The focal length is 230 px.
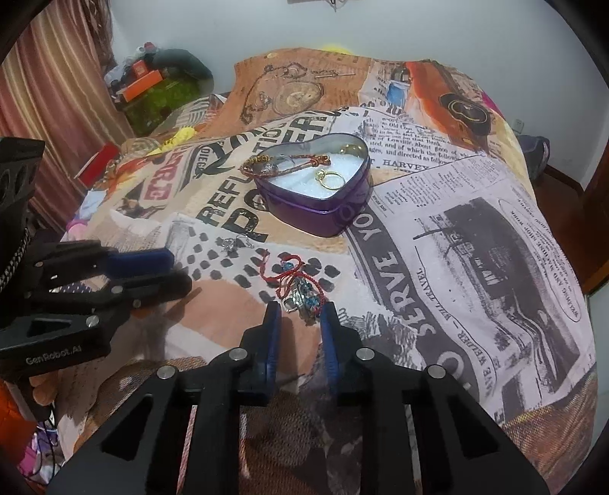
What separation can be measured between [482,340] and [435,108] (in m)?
0.553

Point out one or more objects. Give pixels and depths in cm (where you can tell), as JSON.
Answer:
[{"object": "purple heart tin", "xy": [324, 198], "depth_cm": 15.5}, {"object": "red bracelet", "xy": [297, 282]}, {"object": "gold ring", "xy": [330, 178]}, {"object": "printed bedspread", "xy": [476, 229], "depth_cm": 14.4}]

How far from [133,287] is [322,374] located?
0.362 feet

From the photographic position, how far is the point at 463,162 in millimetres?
193

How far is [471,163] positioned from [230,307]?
0.271 m

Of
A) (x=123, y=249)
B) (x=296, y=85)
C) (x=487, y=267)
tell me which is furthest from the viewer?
(x=296, y=85)

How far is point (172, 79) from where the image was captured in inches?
43.10

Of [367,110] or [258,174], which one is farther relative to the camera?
[367,110]

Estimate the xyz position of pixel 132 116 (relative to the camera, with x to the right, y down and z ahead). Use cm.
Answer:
(-119.3, -98.4, 118.0)

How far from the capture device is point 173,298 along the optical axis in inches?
5.11

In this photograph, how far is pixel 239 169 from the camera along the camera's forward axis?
0.768 ft

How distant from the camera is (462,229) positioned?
0.484 feet

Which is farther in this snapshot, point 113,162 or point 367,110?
point 113,162

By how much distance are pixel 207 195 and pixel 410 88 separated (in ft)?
1.930

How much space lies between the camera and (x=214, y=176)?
0.232 meters

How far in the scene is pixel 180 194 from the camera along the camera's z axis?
23.9 cm

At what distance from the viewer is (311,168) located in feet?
0.604

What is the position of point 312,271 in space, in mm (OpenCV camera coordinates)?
(10, 13, 153)
